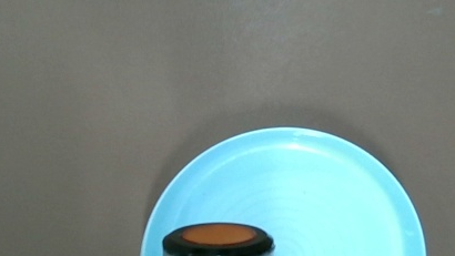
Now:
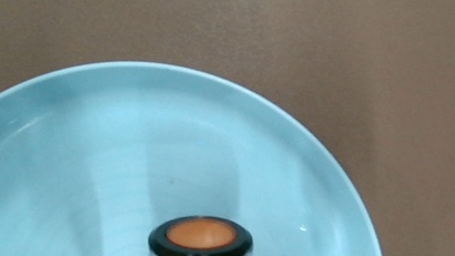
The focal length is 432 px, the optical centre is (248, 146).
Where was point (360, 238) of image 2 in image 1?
[411, 234]
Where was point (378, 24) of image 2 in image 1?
[431, 110]
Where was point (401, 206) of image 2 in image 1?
[435, 217]
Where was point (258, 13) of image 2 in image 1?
[361, 99]
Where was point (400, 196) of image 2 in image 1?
[435, 211]
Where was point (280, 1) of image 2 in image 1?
[375, 93]
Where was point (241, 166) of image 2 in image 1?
[345, 187]
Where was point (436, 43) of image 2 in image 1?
out of view
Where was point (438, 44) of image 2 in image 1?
out of view
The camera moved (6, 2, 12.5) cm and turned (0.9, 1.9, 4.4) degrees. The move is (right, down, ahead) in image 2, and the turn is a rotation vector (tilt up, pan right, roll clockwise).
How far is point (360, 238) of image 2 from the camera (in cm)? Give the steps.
Match in image 1: (411, 234)
Lens distortion: small
With the camera's turn undone = (411, 234) rotated by (-0.9, -1.9, -4.4) degrees = (402, 228)
Disparity in x = 402 − 360 = 42 px
Pixels from centre = 402 − 248 = 154 px
Depth = (focal length × move right − pixels from centre × move ahead) ÷ disparity = (432 × 6 − 154 × 12.5) ÷ 42 = (2592 − 1925) ÷ 42 = 667 ÷ 42 = 15.9 cm
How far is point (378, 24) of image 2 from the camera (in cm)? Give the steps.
Match in image 1: (431, 110)
Lens distortion: small
With the camera's turn undone = (431, 110) rotated by (-0.9, -1.9, -4.4) degrees = (411, 104)
Disparity in y = 104 − 24 = 80 px
Pixels from centre = 104 − 146 = -42 px
Depth = (focal length × move down − pixels from centre × move ahead) ÷ disparity = (432 × 2 − (-42) × 12.5) ÷ 80 = (864 − (-525)) ÷ 80 = 1389 ÷ 80 = 17.4 cm
